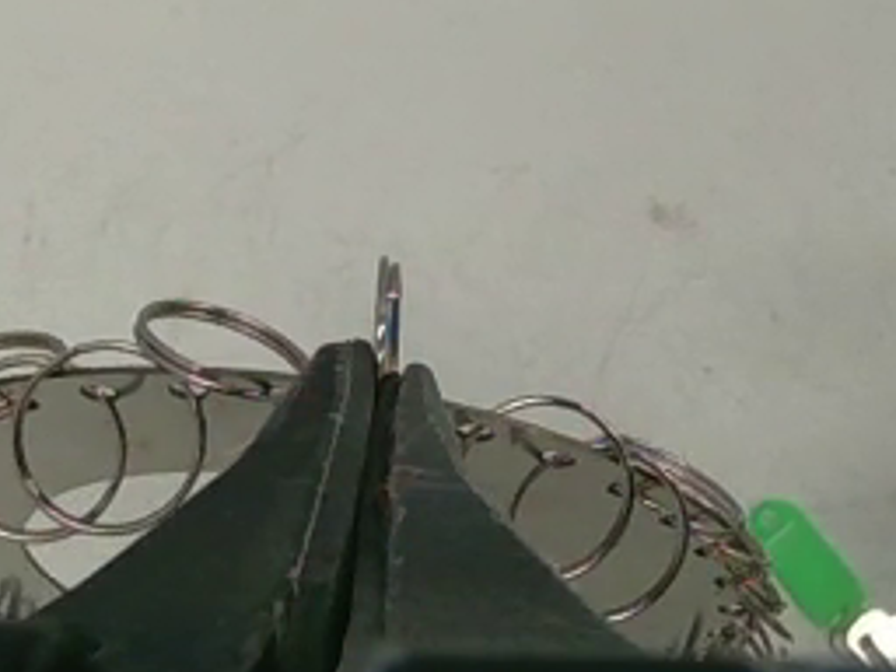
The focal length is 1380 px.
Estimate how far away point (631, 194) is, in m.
0.554
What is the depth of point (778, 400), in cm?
51.7
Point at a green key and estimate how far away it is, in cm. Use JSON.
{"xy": [820, 582], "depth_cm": 47.9}
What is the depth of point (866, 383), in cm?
52.9
